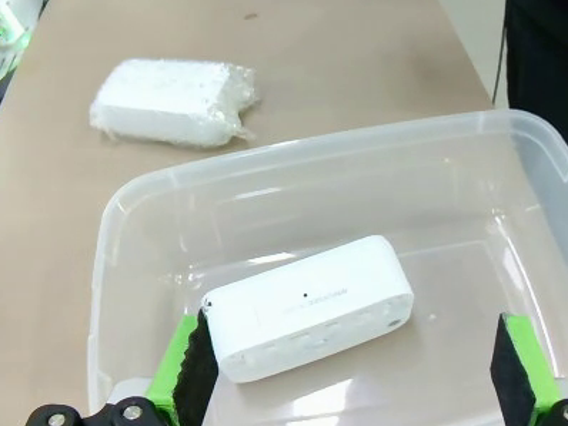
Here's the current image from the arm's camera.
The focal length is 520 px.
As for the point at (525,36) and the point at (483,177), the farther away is the point at (525,36).
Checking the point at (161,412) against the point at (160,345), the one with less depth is the point at (161,412).
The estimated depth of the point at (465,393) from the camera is 13.3 in.
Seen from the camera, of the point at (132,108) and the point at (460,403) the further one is the point at (132,108).
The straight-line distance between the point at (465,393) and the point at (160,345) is 9.2 in.
